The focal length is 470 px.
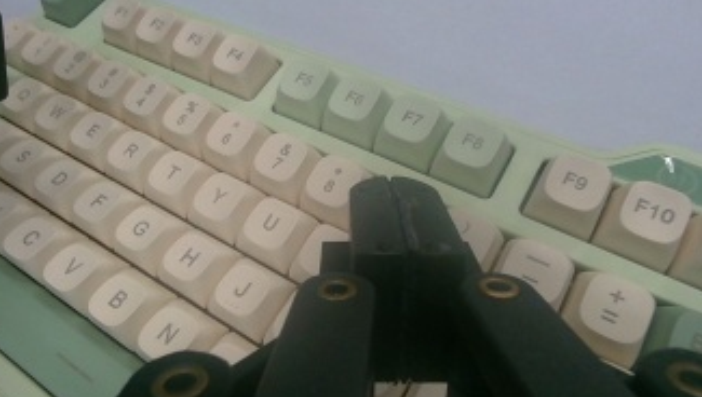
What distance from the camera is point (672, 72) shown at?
0.186 meters

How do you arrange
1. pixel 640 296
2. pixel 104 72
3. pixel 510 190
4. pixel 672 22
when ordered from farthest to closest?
pixel 672 22, pixel 104 72, pixel 510 190, pixel 640 296

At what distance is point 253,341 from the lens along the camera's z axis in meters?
0.117

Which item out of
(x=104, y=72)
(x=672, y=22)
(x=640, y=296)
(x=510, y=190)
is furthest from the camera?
(x=672, y=22)

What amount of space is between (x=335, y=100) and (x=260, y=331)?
0.070 metres

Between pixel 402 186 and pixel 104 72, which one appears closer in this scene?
pixel 402 186

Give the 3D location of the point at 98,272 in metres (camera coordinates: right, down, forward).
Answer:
(-0.069, 0.020, 0.127)

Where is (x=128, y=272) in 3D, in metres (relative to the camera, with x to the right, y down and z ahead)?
(-0.061, 0.020, 0.127)

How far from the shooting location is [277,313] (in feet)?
0.377

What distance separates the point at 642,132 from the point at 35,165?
0.210 m

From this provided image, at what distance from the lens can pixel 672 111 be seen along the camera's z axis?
17.6 centimetres

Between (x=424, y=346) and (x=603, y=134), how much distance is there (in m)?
0.132

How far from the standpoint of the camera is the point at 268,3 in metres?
0.239

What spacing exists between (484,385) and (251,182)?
9.2 cm

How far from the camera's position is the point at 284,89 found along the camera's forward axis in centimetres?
14.9

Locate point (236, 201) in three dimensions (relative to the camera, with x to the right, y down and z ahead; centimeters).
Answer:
(-3.2, 0.1, 13.3)

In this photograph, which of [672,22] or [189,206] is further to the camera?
[672,22]

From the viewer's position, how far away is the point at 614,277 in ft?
0.343

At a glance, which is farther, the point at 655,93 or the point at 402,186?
the point at 655,93

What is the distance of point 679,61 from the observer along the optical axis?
189 millimetres

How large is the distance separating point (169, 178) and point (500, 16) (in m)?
0.162

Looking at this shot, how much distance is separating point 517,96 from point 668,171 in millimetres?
74

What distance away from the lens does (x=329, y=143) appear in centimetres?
14.5
